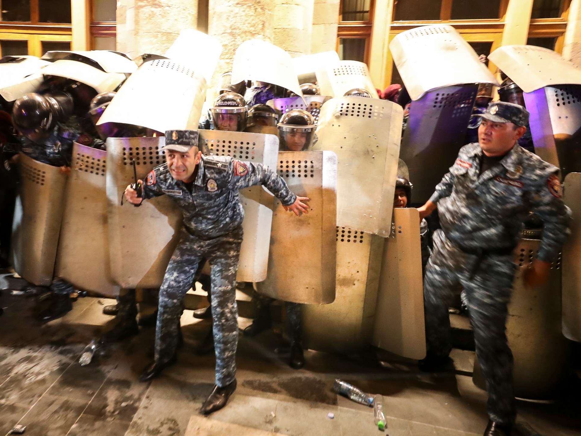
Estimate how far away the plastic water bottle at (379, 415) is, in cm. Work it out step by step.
Edges: (376, 394), (382, 431)
Physical span ≈ 26.9 cm
Span in pixels = sqrt((382 - 376)^2 + (431 - 394)^2) = 37 px
Focal length ≈ 390 px
Depth = focal length * physical span / span in pixels = 390 * 26.9 / 37 = 283.5 cm
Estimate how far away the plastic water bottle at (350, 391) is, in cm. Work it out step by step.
Edges: (333, 384), (373, 402)
Physical span ≈ 33.4 cm
Span in pixels = sqrt((373 - 333)^2 + (402 - 384)^2) = 44 px
Depth = focal length * physical span / span in pixels = 390 * 33.4 / 44 = 296.0 cm
